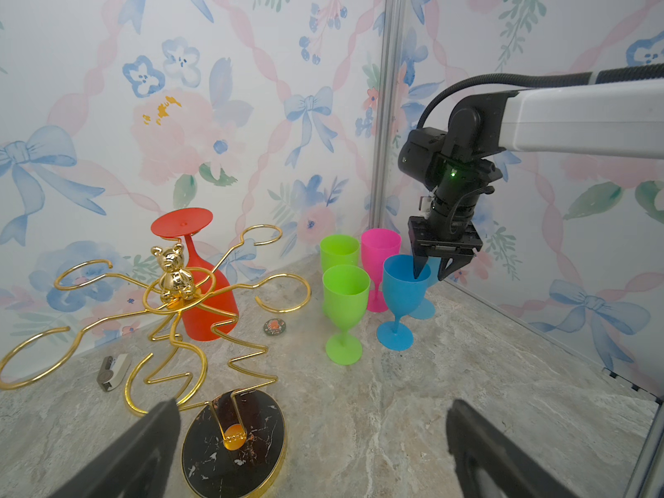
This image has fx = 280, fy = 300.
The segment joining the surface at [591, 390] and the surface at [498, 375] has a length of 14.6 cm.
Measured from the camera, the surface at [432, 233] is 44.9 cm away.
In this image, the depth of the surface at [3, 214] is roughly 42.2 cm.
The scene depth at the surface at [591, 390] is 51.4 cm.
